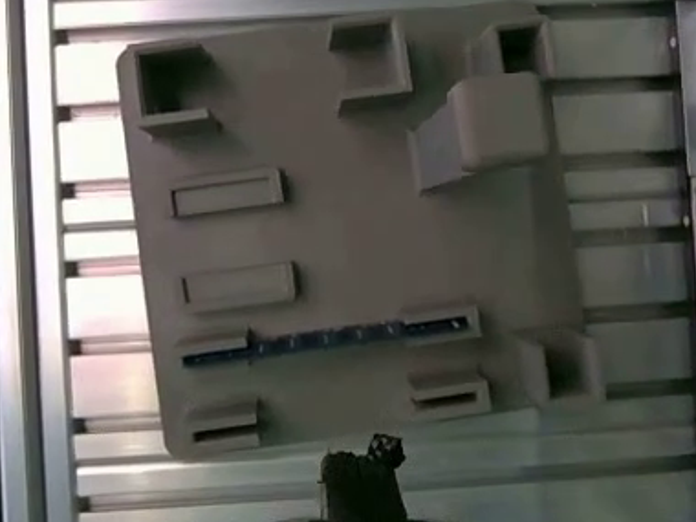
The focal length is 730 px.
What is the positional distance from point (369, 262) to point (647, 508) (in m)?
0.193

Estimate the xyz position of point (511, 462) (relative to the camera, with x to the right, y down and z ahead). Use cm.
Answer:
(8.3, 10.2, 38.3)

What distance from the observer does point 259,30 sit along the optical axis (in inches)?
14.16

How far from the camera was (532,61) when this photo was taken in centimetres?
34.6

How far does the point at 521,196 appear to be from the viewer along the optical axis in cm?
37.1

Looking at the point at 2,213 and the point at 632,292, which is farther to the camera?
the point at 632,292

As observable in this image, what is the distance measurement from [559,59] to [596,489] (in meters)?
0.223

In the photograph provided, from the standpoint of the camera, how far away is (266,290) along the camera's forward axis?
1.159 ft

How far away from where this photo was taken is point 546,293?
374 mm

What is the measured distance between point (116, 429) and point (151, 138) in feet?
0.487

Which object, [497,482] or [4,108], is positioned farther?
[497,482]

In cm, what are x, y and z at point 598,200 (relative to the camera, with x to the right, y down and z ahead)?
(13.0, -3.2, 38.3)

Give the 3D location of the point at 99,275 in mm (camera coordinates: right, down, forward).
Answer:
(-126, 7, 365)

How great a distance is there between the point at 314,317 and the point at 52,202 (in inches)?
5.70

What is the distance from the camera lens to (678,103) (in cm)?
38.0

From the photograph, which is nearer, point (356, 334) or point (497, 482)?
point (356, 334)

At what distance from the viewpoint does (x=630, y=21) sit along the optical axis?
37.5cm

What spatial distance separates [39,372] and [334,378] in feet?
0.496

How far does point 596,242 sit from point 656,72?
0.310 feet

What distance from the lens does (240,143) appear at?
35.8 cm

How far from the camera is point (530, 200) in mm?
371
